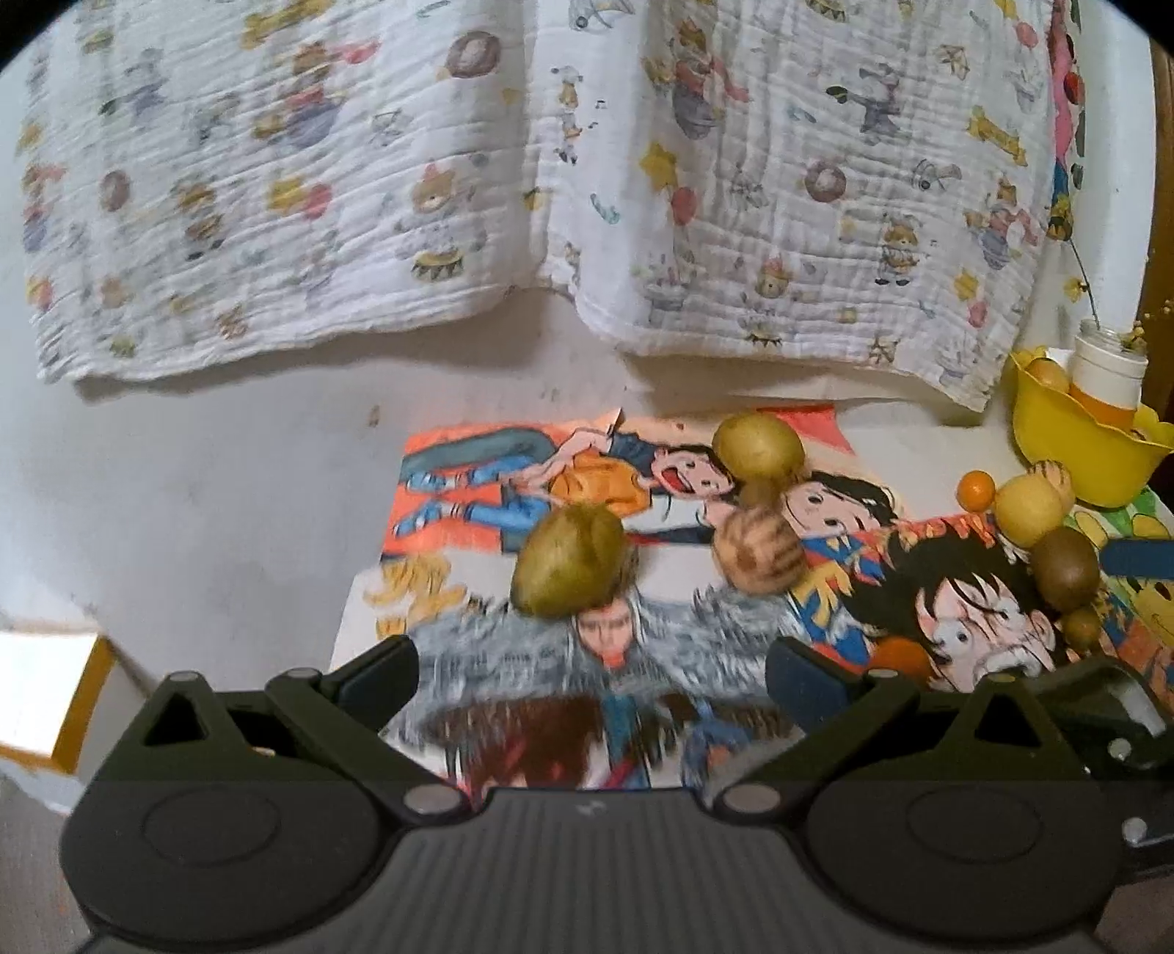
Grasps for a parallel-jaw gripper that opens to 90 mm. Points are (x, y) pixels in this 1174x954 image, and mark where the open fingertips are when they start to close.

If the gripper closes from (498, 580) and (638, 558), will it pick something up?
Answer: Yes

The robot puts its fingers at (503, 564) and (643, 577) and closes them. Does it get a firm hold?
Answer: Yes

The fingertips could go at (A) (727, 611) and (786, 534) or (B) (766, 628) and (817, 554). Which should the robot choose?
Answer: A

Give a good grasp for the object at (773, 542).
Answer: [[692, 531], [820, 605]]

